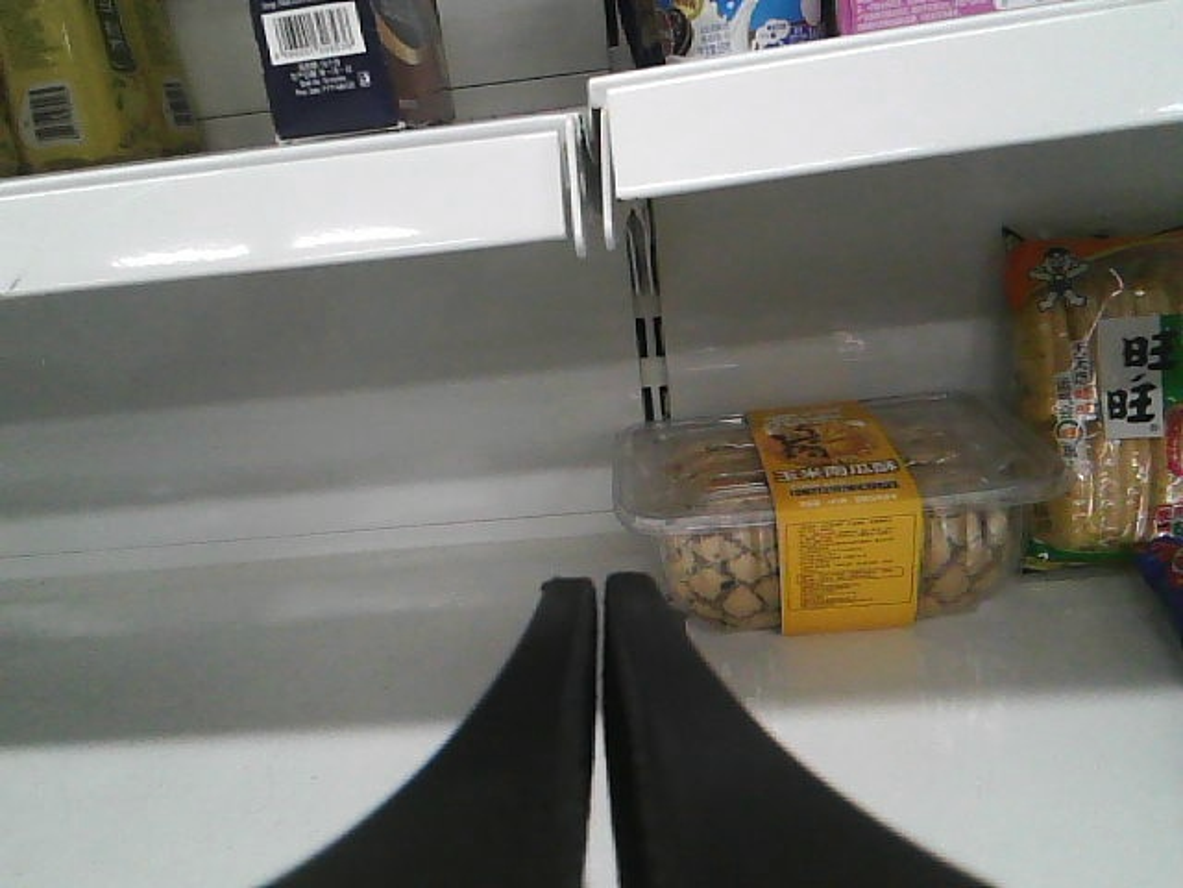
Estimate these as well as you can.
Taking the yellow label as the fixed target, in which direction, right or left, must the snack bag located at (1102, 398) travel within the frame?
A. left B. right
A
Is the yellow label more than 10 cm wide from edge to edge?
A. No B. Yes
A
